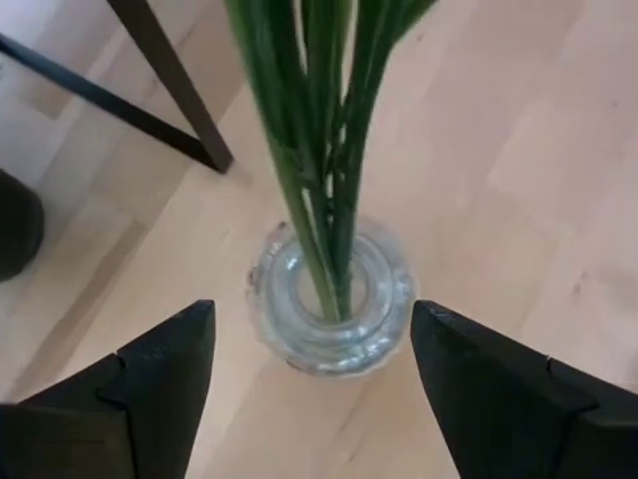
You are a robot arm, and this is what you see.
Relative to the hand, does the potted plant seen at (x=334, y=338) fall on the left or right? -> right
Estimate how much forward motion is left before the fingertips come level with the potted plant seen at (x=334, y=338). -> 0.010 m
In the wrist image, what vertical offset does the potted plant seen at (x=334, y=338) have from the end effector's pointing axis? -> down by 0.012 m
